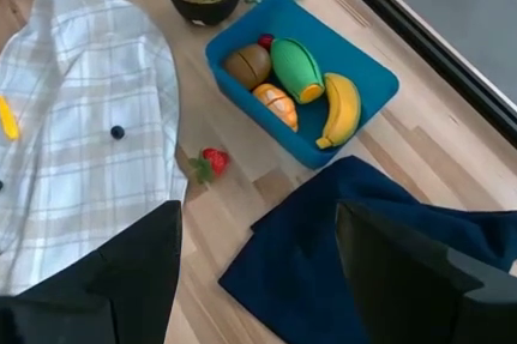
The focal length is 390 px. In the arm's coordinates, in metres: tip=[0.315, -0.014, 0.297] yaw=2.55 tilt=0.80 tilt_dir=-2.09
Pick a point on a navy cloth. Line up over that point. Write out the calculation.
Navy cloth: at (282, 278)
Spot straight below the gripper: (260, 297)
Error right in the image ≈ 0.022 m
Error up in the image ≈ 0.019 m
Image right, in the arm's axes = (cos(yaw), sin(yaw)) = (cos(2.55), sin(2.55)) = (-0.830, 0.558)
Image up, in the arm's axes = (-sin(yaw), cos(yaw)) = (-0.558, -0.830)
Move = error right × image right + error up × image up = 0.022 × (-0.830, 0.558) + 0.019 × (-0.558, -0.830) = (-0.029, -0.003) m
Target = tip + move = (0.315, -0.014) + (-0.029, -0.003) = (0.286, -0.017) m
Length of the move = √((-0.029)² + (-0.003)²) = 0.029 m
Lined up to begin with (within 0.02 m)? 0.029 ≥ 0.02, so no
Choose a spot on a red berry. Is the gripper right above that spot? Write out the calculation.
Red berry: at (265, 40)
Spot straight below the gripper: (260, 297)
Error right in the image ≈ 0.017 m
Error up in the image ≈ 0.301 m
Image right, in the arm's axes = (cos(yaw), sin(yaw)) = (cos(2.55), sin(2.55)) = (-0.830, 0.558)
Image up, in the arm's axes = (-sin(yaw), cos(yaw)) = (-0.558, -0.830)
Move = error right × image right + error up × image up = 0.017 × (-0.830, 0.558) + 0.301 × (-0.558, -0.830) = (-0.182, -0.240) m
Target = tip + move = (0.315, -0.014) + (-0.182, -0.240) = (0.133, -0.254) m
Length of the move = √((-0.182)² + (-0.240)²) = 0.301 m
Lined up (within 0.02 m)? 0.301 ≥ 0.02, so no
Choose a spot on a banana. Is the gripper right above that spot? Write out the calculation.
Banana: at (343, 96)
Spot straight below the gripper: (260, 297)
Error right in the image ≈ 0.101 m
Error up in the image ≈ 0.211 m
Image right, in the arm's axes = (cos(yaw), sin(yaw)) = (cos(2.55), sin(2.55)) = (-0.830, 0.558)
Image up, in the arm's axes = (-sin(yaw), cos(yaw)) = (-0.558, -0.830)
Move = error right × image right + error up × image up = 0.101 × (-0.830, 0.558) + 0.211 × (-0.558, -0.830) = (-0.202, -0.119) m
Target = tip + move = (0.315, -0.014) + (-0.202, -0.119) = (0.113, -0.133) m
Length of the move = √((-0.202)² + (-0.119)²) = 0.234 m
Lined up (within 0.02 m)? 0.234 ≥ 0.02, so no
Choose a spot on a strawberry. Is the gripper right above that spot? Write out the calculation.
Strawberry: at (210, 164)
Spot straight below the gripper: (260, 297)
Error right in the image ≈ -0.049 m
Error up in the image ≈ 0.132 m
Image right, in the arm's axes = (cos(yaw), sin(yaw)) = (cos(2.55), sin(2.55)) = (-0.830, 0.558)
Image up, in the arm's axes = (-sin(yaw), cos(yaw)) = (-0.558, -0.830)
Move = error right × image right + error up × image up = -0.049 × (-0.830, 0.558) + 0.132 × (-0.558, -0.830) = (-0.033, -0.137) m
Target = tip + move = (0.315, -0.014) + (-0.033, -0.137) = (0.282, -0.151) m
Length of the move = √((-0.033)² + (-0.137)²) = 0.141 m
Lined up (within 0.02 m)? 0.141 ≥ 0.02, so no
